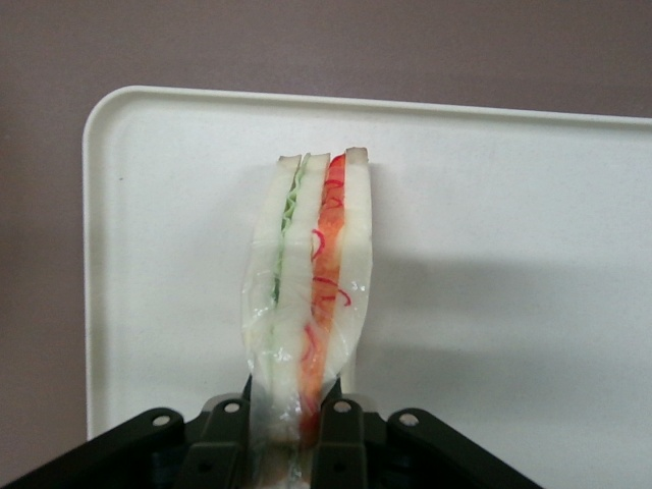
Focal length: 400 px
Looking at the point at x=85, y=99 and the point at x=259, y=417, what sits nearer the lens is the point at x=259, y=417.
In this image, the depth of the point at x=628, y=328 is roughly 0.227 m.
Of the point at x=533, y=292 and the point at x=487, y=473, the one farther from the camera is the point at x=533, y=292.
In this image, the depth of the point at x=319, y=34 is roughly 0.218 m.
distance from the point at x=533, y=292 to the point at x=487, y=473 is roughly 0.164 m
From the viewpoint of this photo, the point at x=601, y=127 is 0.213 m away.
